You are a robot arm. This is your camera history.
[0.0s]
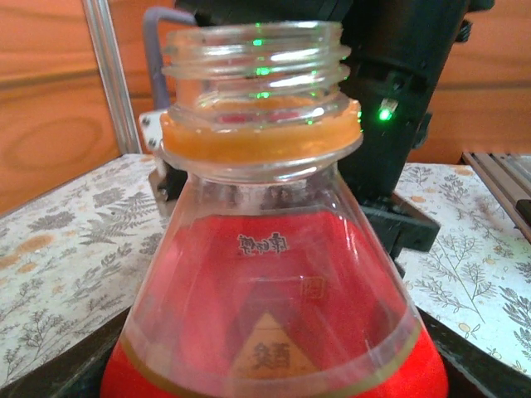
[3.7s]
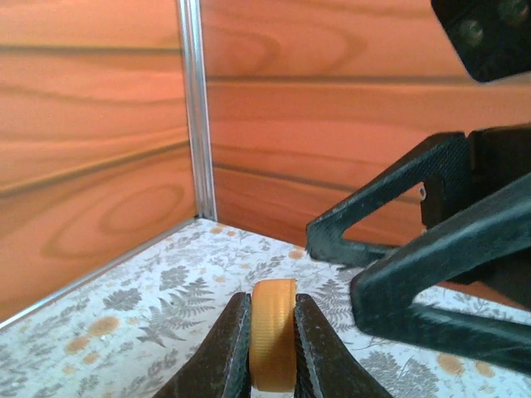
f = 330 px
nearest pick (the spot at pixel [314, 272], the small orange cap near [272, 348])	The small orange cap near [272, 348].
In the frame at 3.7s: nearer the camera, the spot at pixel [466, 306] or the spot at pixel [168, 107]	The spot at pixel [466, 306].
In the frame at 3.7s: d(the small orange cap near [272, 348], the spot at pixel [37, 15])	613 millimetres.
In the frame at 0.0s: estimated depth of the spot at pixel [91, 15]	663 millimetres.
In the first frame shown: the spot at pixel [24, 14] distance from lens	553 millimetres.
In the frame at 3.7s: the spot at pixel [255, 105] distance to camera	691 millimetres.
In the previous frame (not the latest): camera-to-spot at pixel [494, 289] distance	292 millimetres.
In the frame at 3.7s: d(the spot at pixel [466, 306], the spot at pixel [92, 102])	714 millimetres.
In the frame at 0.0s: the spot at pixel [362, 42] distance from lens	137 millimetres.
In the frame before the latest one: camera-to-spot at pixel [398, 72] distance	135 millimetres.
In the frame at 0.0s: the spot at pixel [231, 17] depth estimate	115 millimetres.
